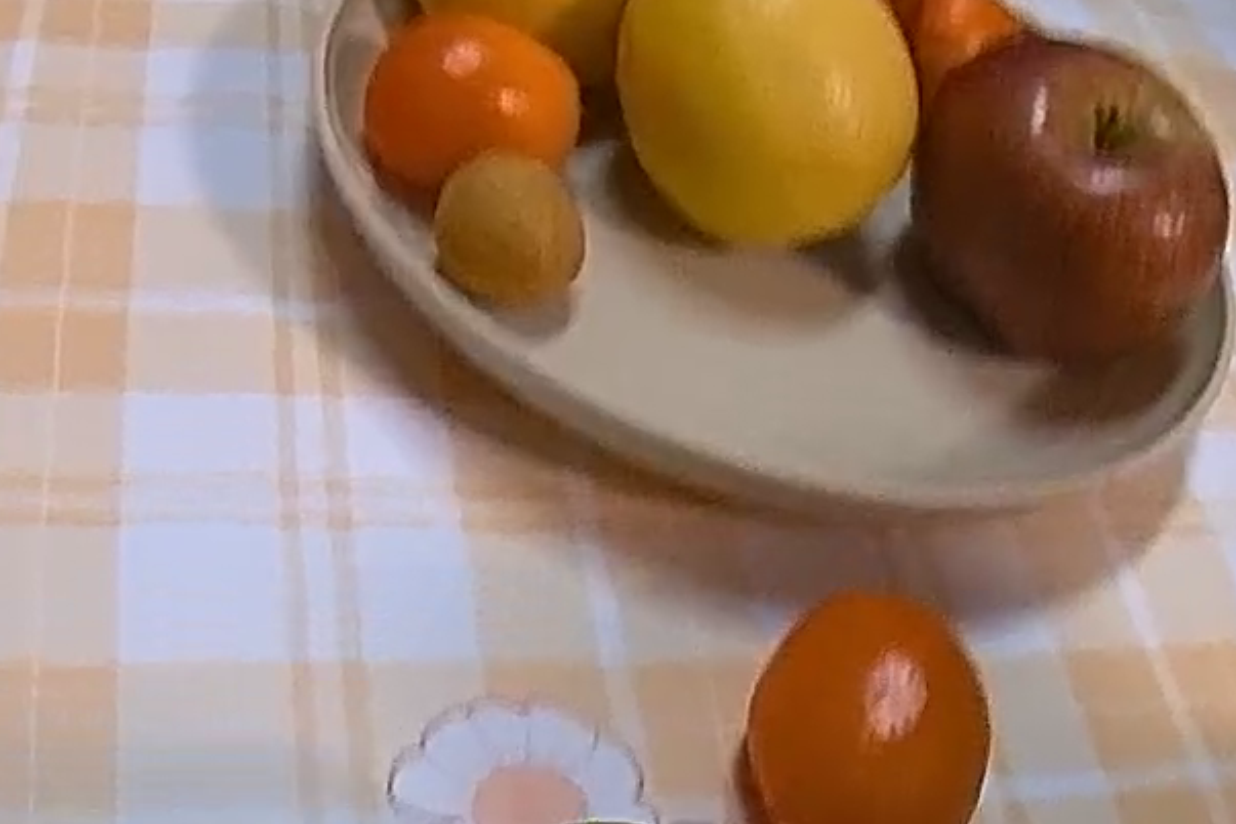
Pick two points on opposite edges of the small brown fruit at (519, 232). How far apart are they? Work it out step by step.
Real span ~ 2.8 cm
Opposite edges: (431, 232), (585, 232)
Span in the image = 585 - 431 = 154 px
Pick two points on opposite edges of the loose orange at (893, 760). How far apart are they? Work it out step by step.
Real span ~ 3.6 cm
Opposite edges: (749, 703), (979, 795)
Span in the image = sqrt((979 - 749)**2 + (795 - 703)**2) = 248 px
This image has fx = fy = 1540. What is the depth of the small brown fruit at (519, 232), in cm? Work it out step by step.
Depth = focal length * real span / span in the image = 1540 * 2.8 / 154 = 28.0 cm
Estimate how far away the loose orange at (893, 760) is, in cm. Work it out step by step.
Depth = focal length * real span / span in the image = 1540 * 3.6 / 248 = 22.4 cm
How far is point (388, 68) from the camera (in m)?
0.278
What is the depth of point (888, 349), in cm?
29.8
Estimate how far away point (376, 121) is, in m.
0.281
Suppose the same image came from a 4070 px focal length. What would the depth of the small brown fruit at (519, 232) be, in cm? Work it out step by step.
Depth = focal length * real span / span in the image = 4070 * 2.8 / 154 = 74.0 cm
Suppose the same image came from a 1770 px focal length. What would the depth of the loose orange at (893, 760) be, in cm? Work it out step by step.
Depth = focal length * real span / span in the image = 1770 * 3.6 / 248 = 25.7 cm
